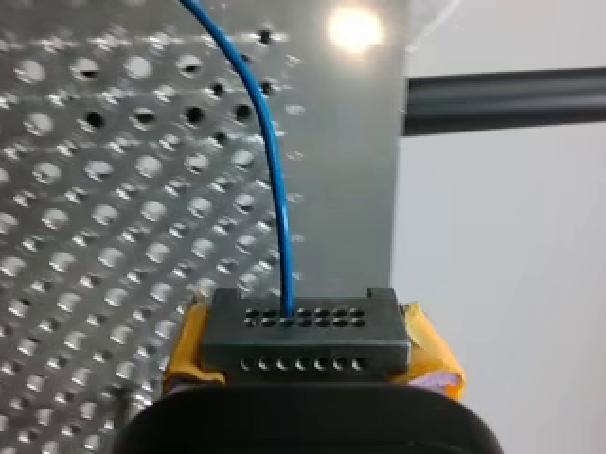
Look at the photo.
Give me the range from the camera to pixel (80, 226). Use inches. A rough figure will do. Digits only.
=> 10
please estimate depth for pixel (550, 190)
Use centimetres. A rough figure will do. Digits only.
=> 34
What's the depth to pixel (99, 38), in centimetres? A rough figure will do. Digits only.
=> 22
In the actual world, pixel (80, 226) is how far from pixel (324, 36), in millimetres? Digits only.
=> 130
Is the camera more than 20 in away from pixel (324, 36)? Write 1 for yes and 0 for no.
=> 0
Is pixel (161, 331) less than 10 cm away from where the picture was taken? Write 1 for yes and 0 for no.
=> 0
